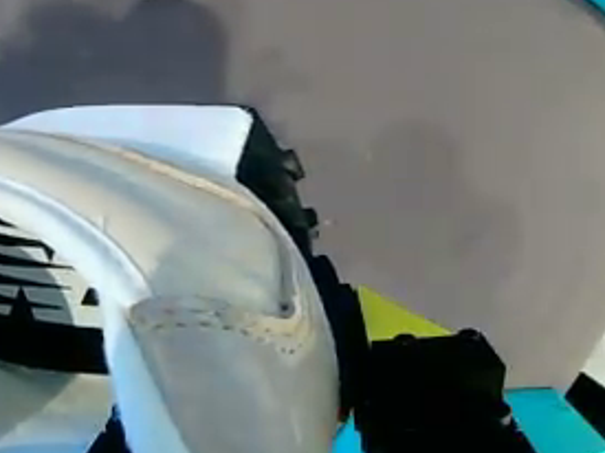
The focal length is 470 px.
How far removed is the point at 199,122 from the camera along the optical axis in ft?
0.397

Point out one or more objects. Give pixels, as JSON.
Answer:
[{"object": "sneaker", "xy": [23, 242]}]

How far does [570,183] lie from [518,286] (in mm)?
114

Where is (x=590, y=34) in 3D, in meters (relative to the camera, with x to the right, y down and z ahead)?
(0.258, -0.157, 0.326)

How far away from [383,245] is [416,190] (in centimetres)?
5.1

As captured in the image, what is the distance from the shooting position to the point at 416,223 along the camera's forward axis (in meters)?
0.363

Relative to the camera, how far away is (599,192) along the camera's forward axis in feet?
1.332

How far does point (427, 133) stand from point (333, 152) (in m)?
0.074

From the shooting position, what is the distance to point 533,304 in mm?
447

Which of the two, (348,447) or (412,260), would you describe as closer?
(412,260)

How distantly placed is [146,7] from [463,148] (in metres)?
0.253

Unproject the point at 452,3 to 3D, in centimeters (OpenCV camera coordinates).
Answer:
(10.8, -15.6, 29.0)

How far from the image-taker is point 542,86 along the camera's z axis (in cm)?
33.7

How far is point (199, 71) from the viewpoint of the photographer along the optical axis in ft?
0.907

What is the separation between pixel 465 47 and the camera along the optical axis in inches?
12.10

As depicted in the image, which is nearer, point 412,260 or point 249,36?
point 249,36

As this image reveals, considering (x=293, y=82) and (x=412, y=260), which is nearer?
(x=293, y=82)

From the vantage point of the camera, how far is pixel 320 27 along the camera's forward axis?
28.0 cm
